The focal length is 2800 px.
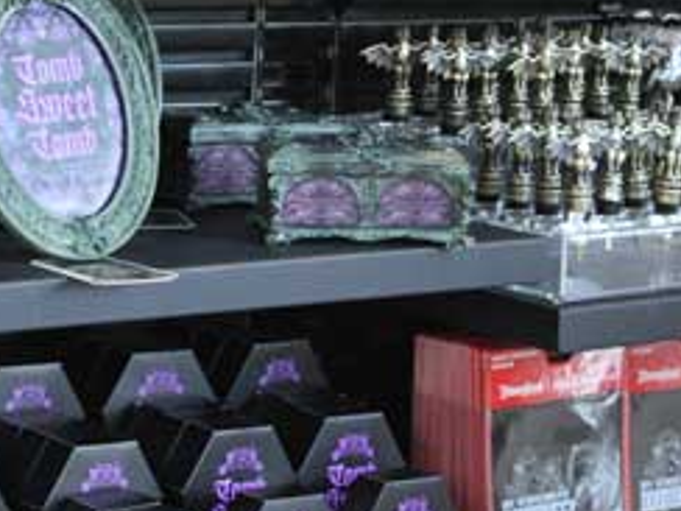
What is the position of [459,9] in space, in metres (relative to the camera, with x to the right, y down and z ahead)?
(0.14, -0.28, 3.22)

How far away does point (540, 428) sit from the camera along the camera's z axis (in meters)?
2.96

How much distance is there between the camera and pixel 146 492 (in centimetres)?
268

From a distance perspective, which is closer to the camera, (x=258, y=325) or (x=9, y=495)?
(x=9, y=495)

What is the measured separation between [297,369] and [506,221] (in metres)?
0.28

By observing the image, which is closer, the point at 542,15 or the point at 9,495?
the point at 9,495

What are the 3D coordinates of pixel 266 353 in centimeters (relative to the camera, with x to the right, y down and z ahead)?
(-8, 10, 294)

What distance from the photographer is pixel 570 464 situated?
2988 mm

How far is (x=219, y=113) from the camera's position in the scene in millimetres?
2908

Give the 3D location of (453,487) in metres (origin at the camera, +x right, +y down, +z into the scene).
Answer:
(0.12, 0.24, 2.95)

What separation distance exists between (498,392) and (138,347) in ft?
1.25

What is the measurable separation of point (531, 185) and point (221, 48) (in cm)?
39

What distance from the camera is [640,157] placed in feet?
9.66

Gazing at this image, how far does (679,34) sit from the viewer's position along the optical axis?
314 centimetres

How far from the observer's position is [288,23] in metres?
3.07

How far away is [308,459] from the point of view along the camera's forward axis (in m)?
2.78

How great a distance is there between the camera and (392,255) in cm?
270

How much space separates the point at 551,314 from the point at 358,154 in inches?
10.2

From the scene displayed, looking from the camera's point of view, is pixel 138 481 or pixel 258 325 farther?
pixel 258 325

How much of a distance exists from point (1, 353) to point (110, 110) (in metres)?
0.39

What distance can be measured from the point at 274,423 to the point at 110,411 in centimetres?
17
